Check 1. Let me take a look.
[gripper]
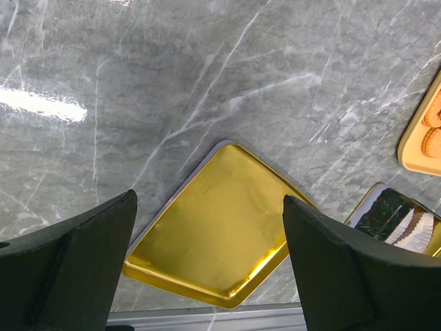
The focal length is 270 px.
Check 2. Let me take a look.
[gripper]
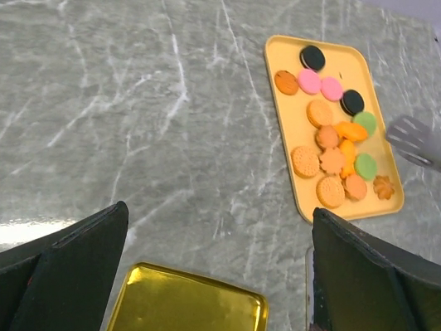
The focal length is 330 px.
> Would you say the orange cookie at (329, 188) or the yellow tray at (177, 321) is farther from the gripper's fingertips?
The orange cookie.
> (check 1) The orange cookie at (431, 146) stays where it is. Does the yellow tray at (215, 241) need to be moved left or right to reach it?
Right.
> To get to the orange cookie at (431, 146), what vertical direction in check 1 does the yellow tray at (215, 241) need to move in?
Up.
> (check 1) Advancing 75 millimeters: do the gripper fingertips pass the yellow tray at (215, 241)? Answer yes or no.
Yes.
